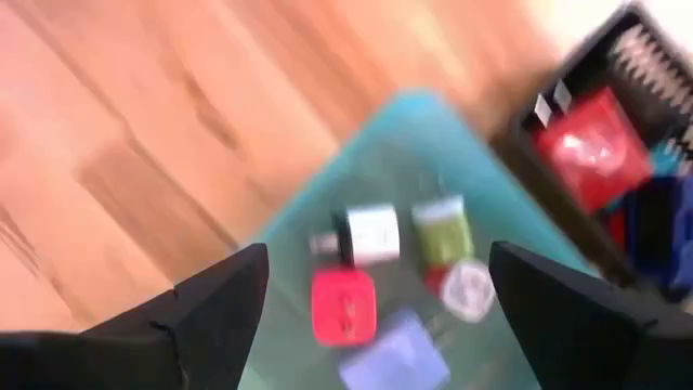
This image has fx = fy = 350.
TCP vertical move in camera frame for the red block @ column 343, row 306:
down
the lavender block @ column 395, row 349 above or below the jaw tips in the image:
below
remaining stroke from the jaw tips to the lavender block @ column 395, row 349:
64 millimetres
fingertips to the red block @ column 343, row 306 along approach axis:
60 millimetres
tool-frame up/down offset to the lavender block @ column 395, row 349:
101 millimetres down
